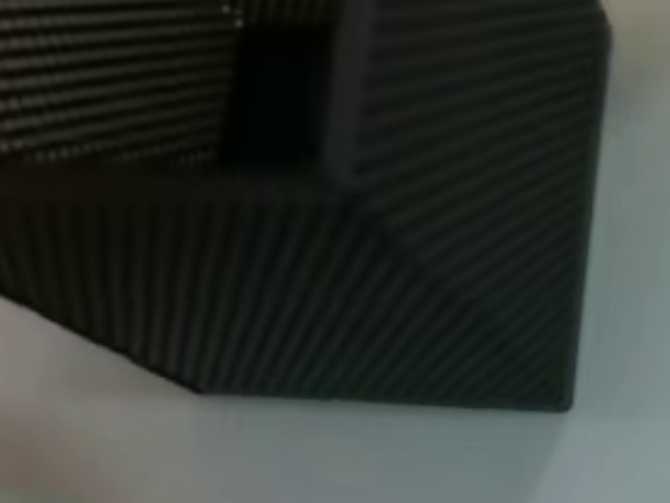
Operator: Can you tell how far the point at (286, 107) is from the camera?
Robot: Around 0.271 m.
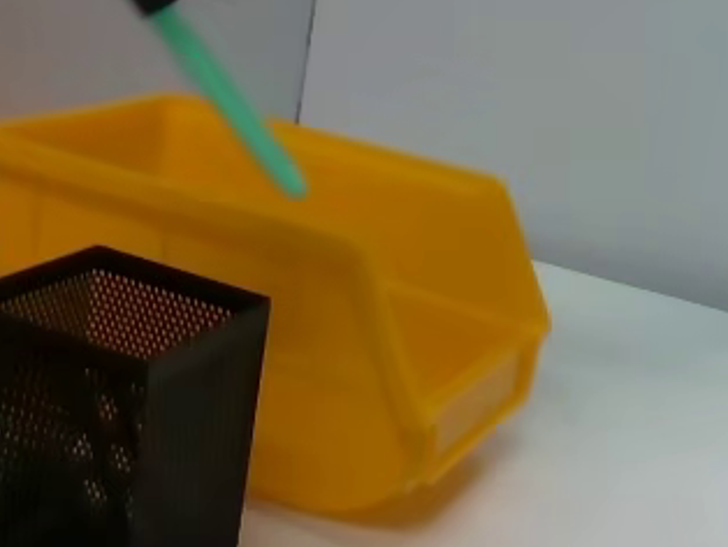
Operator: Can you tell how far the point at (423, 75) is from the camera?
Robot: Around 0.959 m.
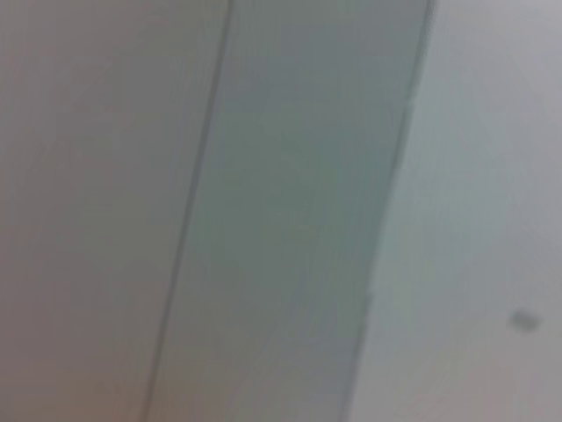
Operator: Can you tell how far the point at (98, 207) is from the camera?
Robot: Around 0.352 m.
